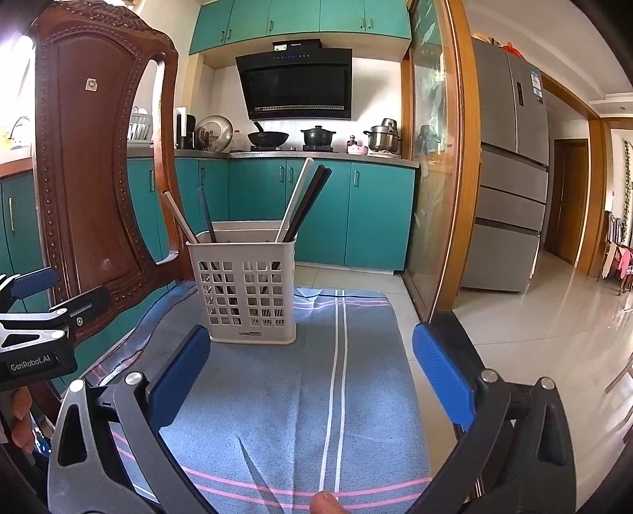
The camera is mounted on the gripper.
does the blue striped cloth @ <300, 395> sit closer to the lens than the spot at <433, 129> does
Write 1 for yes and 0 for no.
1
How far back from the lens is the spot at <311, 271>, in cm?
About 168.7 centimetres from the camera.
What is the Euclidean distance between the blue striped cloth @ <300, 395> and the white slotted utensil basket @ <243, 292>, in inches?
They're about 5.8 inches apart.
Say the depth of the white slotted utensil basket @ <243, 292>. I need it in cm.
Close to 30.5 centimetres.
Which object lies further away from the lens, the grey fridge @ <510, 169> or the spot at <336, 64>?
I'd go with the spot at <336, 64>.
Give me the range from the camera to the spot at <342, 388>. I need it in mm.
It's 256 millimetres away.
